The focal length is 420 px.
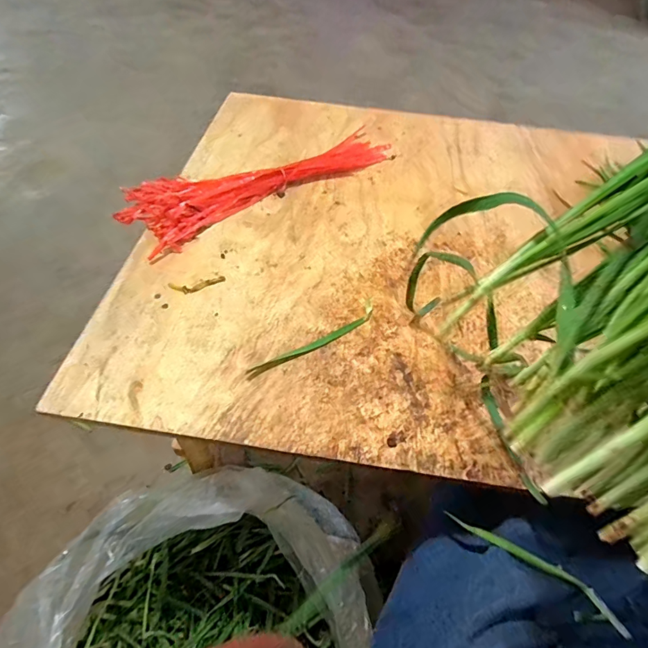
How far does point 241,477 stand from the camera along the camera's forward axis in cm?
52.6

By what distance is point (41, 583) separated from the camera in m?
0.482

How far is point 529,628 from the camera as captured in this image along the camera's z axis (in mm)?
325

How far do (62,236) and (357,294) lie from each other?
111.4 centimetres

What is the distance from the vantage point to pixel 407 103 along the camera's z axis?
178.7 centimetres

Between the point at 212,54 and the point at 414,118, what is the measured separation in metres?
1.793

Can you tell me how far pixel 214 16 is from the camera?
2.315 metres

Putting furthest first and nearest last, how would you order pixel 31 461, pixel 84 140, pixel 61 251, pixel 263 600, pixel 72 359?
pixel 84 140, pixel 61 251, pixel 31 461, pixel 263 600, pixel 72 359

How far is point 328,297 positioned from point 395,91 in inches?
67.49

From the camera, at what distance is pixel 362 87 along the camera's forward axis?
1.856m

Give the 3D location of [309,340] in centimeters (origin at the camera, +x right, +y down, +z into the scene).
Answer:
(-1.4, 1.7, 41.7)

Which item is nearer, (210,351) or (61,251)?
(210,351)

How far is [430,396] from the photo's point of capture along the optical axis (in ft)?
1.267

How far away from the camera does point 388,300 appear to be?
17.81 inches

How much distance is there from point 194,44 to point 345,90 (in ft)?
2.652

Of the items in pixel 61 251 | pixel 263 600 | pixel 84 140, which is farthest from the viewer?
pixel 84 140

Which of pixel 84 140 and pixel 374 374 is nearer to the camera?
pixel 374 374

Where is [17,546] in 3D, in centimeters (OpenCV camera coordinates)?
(-51.7, 37.5, 70.5)

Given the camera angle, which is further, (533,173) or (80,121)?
(80,121)

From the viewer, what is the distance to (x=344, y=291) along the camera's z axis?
45.8 cm

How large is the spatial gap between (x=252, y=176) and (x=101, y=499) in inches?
25.06

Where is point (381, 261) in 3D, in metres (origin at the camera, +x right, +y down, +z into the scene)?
(0.068, -0.073, 0.488)

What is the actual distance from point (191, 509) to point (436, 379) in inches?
12.72
